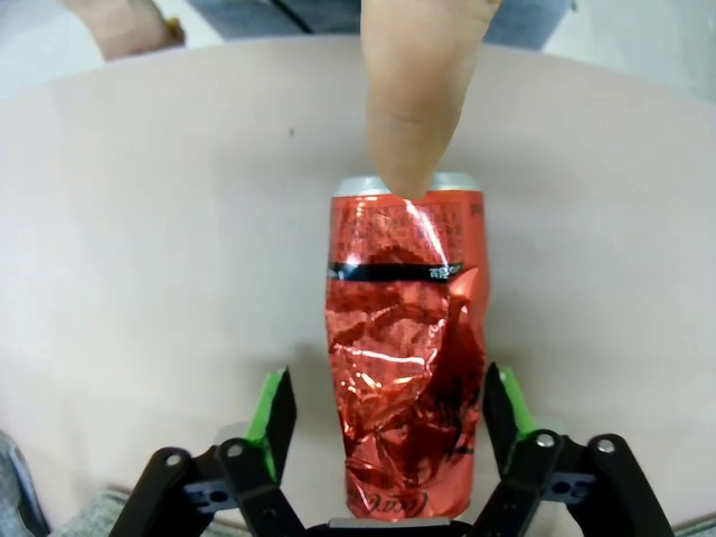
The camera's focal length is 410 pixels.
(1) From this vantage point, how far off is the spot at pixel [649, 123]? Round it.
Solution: 14 cm.
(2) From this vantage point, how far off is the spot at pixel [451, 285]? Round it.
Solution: 12 cm.
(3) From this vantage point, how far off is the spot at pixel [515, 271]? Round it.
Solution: 16 cm.
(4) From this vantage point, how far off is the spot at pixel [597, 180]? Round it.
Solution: 15 cm.
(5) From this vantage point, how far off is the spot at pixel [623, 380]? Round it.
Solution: 15 cm.
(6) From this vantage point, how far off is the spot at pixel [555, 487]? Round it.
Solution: 9 cm.
